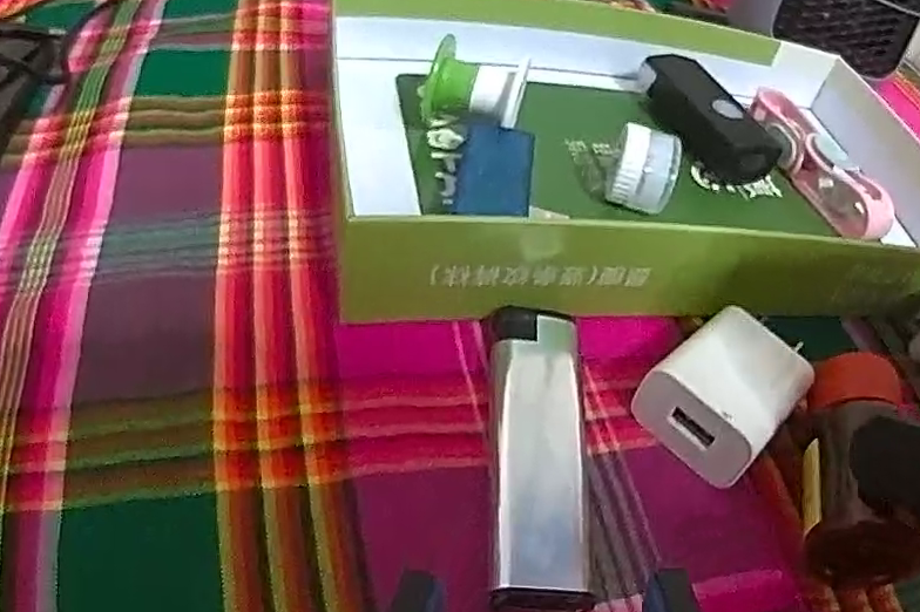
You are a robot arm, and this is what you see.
Want the white charger farther from the image centre? Push it from which side, left or right?
A) right
B) left
B) left

From the camera's view, would pushing the silver lighter on its left side make it slide toward the white charger?
A) yes
B) no
A) yes

Were the wrist camera rolled upside down about its lens axis, would the silver lighter show up to the left or right of the red cap located at <856, 380>?
A) right
B) left
A) right

